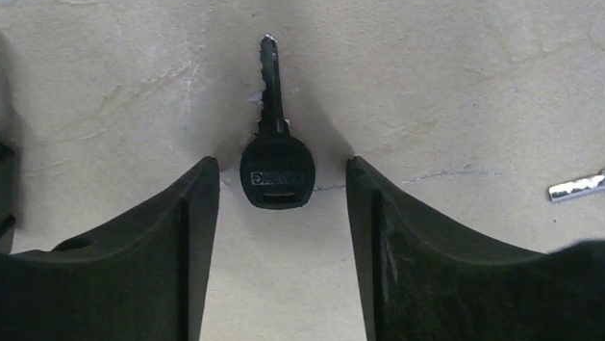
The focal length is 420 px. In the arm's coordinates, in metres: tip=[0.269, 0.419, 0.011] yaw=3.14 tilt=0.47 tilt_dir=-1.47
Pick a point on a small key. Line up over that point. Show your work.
Small key: at (277, 168)
Where the gripper would land: (282, 164)
Gap right in the picture ≈ -0.001 m
Gap up in the picture ≈ 0.003 m
Picture right, in the arm's axes = (cos(yaw), sin(yaw)) = (cos(3.14), sin(3.14)) = (-1.000, 0.002)
Picture up, in the arm's axes = (-sin(yaw), cos(yaw)) = (-0.002, -1.000)
Move = gap right * picture right + gap up * picture up = -0.001 * (-1.000, 0.002) + 0.003 * (-0.002, -1.000) = (0.001, -0.003) m
Target = tip + move = (0.269, 0.419) + (0.001, -0.003) = (0.270, 0.416) m
Distance to move = sqrt(0.001^2 + (-0.003)^2) = 0.003 m
Lined up already (within 0.02 m)? 0.003 < 0.02, so yes
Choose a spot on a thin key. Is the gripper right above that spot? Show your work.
Thin key: at (271, 123)
Where the gripper would land: (282, 164)
Gap right in the picture ≈ -0.004 m
Gap up in the picture ≈ 0.016 m
Picture right, in the arm's axes = (cos(yaw), sin(yaw)) = (cos(3.14), sin(3.14)) = (-1.000, 0.002)
Picture up, in the arm's axes = (-sin(yaw), cos(yaw)) = (-0.002, -1.000)
Move = gap right * picture right + gap up * picture up = -0.004 * (-1.000, 0.002) + 0.016 * (-0.002, -1.000) = (0.004, -0.016) m
Target = tip + move = (0.269, 0.419) + (0.004, -0.016) = (0.273, 0.403) m
Distance to move = sqrt(0.004^2 + (-0.016)^2) = 0.016 m
Lined up (within 0.02 m)? 0.016 < 0.02, so yes
